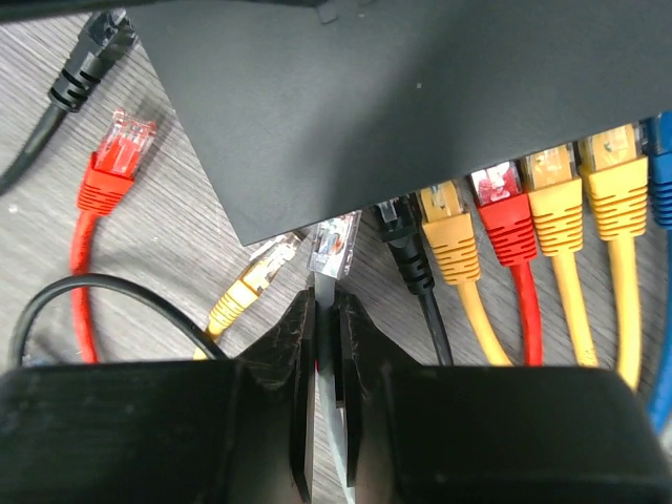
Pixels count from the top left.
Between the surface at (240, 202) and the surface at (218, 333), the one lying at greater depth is the surface at (218, 333).
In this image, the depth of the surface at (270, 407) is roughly 4.8 centimetres.
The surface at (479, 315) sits 12.8 centimetres from the camera.
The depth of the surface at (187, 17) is 9.6 centimetres.
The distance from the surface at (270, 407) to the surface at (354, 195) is 6.9 centimetres.
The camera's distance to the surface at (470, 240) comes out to 11.5 centimetres.
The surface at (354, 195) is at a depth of 10.8 centimetres.
